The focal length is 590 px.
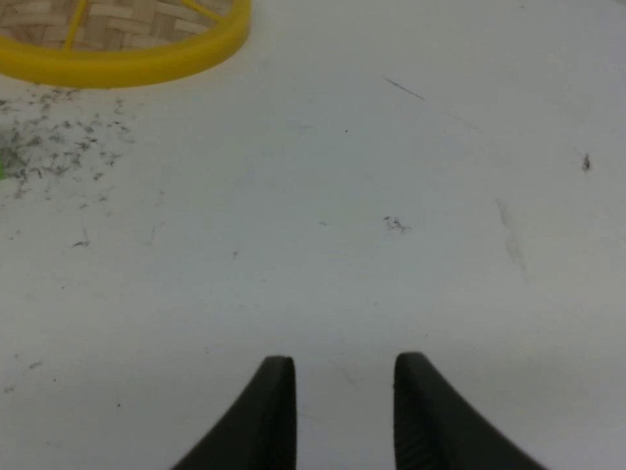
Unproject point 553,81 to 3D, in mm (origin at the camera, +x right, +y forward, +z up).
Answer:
(181, 448, 115)

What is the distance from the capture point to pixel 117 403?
0.227 m

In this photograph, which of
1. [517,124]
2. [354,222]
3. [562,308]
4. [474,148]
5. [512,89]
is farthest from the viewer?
[512,89]

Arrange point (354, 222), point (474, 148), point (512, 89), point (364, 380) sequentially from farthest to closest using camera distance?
point (512, 89), point (474, 148), point (354, 222), point (364, 380)

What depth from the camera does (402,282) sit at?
286mm

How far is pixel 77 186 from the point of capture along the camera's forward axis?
1.040 ft

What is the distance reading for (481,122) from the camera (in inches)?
15.67

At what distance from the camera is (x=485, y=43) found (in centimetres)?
48.7

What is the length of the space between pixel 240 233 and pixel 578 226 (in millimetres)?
185

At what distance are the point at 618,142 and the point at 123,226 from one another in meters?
0.318

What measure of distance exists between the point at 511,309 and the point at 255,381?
20.6 centimetres

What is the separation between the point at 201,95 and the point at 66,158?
10.0cm

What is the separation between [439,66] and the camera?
17.75 inches

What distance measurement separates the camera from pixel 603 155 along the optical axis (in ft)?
1.249

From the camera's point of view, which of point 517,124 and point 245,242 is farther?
point 517,124

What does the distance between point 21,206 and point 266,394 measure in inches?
9.94

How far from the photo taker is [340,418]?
230 mm

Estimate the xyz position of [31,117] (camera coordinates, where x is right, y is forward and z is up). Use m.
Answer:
(-0.169, 0.360, 0.070)

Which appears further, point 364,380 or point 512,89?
point 512,89

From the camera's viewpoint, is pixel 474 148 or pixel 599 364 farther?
pixel 474 148

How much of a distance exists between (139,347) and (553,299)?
0.193 meters

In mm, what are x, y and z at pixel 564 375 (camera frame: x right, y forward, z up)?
(108, 253, -60)

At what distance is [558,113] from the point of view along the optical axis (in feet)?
1.364
